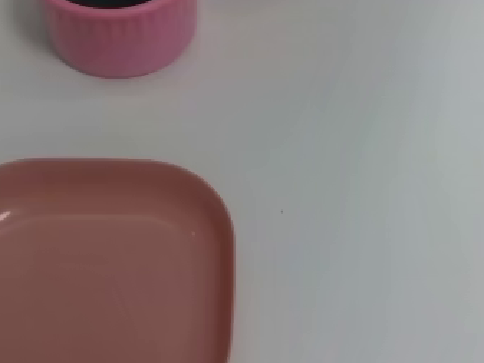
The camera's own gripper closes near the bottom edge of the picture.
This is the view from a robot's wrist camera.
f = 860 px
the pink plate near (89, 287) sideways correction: left by 93 mm
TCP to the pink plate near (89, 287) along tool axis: 239 mm
